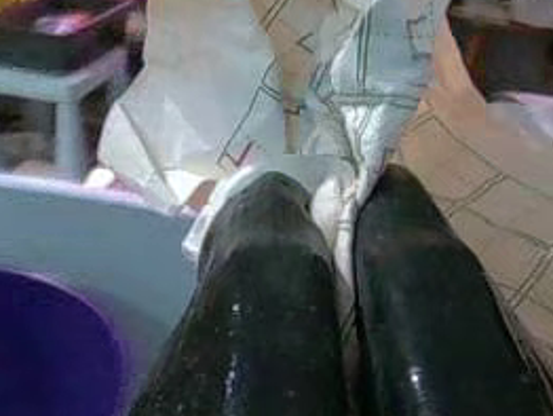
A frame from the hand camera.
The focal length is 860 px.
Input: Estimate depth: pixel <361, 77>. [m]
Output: 0.096 m
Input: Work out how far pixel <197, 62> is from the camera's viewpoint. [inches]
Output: 5.1 in
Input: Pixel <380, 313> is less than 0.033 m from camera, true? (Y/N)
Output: N
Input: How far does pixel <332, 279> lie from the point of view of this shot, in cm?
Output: 7.1 cm
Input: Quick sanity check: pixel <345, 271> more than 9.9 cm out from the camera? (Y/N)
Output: N
